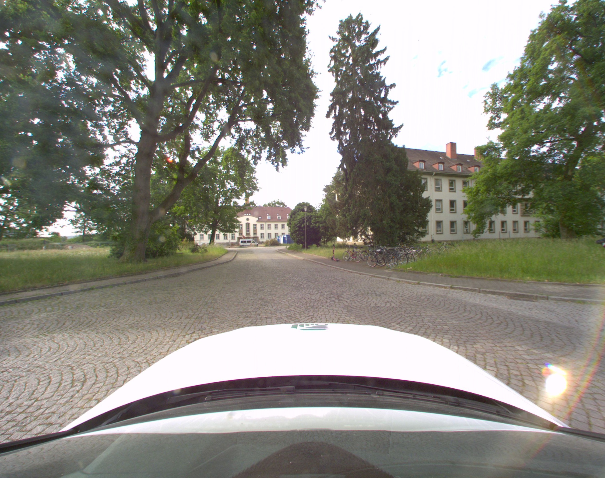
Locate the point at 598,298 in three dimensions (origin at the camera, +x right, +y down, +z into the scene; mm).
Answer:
(7189, 1481, 5584)

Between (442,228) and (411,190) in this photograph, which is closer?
(411,190)

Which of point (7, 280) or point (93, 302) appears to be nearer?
point (93, 302)

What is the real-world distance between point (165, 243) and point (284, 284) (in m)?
18.6

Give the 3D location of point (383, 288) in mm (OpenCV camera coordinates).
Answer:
(2342, 1534, 6942)

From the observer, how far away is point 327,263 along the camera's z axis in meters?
15.2

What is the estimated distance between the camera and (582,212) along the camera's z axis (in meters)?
19.8

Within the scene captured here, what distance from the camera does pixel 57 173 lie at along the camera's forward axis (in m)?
8.35

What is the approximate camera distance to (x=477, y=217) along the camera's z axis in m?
25.8

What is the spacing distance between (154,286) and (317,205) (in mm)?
24757

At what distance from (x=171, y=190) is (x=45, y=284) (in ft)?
30.4

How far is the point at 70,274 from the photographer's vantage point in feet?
32.6

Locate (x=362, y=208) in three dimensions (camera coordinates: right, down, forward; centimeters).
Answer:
(526, -277, 2153)

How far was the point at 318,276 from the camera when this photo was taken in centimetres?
930

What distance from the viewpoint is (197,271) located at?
1324cm

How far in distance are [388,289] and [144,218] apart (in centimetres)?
1533

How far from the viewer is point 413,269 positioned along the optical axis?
10.4 meters

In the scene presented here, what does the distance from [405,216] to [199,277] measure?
2014 centimetres

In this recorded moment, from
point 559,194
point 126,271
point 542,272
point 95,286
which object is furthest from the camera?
point 559,194

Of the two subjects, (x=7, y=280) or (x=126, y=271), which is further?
(x=126, y=271)

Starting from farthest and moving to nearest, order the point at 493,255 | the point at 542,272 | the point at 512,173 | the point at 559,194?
the point at 512,173
the point at 559,194
the point at 493,255
the point at 542,272

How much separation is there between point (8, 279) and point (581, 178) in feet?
126

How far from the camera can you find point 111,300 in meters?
6.37
